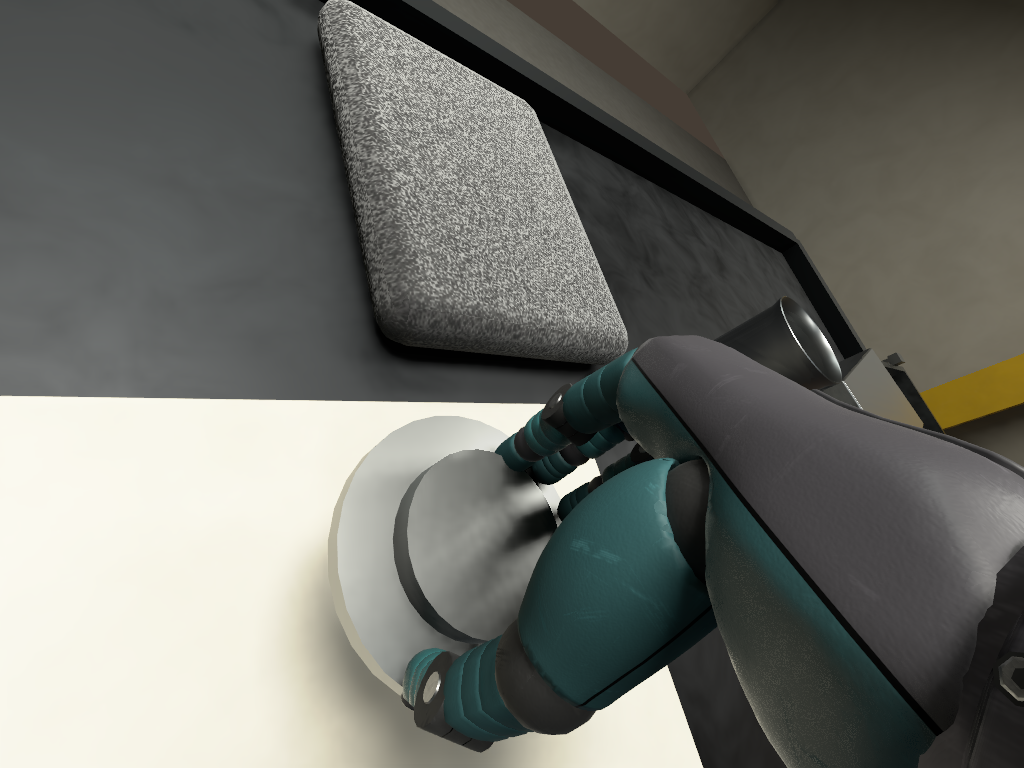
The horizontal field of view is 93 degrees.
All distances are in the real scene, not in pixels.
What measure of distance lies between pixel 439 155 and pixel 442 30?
21.1 centimetres

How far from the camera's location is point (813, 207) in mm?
4882

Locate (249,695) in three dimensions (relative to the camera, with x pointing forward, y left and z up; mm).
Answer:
(175, 94, -112)

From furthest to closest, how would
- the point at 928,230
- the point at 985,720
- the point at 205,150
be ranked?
the point at 928,230
the point at 205,150
the point at 985,720

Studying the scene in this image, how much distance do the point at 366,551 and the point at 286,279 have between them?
0.179 meters

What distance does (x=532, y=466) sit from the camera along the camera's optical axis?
204 mm

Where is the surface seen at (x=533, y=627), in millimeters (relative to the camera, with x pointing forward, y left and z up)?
(90, -4, -45)

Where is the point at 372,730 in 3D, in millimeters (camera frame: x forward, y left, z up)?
(193, 55, -137)

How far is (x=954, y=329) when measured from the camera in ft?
13.296

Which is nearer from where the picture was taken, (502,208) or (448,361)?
(448,361)

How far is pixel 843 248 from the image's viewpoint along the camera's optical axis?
4.674m

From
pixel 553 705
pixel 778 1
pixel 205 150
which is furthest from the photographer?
pixel 778 1

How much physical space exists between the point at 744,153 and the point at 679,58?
1.308 m

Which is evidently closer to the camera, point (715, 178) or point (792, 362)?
point (792, 362)

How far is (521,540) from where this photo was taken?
0.576ft

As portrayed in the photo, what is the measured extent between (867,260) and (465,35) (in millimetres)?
5307

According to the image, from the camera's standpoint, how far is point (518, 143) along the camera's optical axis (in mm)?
430

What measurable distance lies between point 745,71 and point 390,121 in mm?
6666

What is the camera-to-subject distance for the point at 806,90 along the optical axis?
4.971 metres

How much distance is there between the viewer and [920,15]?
4.299 meters

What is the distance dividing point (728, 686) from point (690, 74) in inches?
271.87

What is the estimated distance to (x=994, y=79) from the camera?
392.8cm

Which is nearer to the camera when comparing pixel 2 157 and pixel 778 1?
pixel 2 157
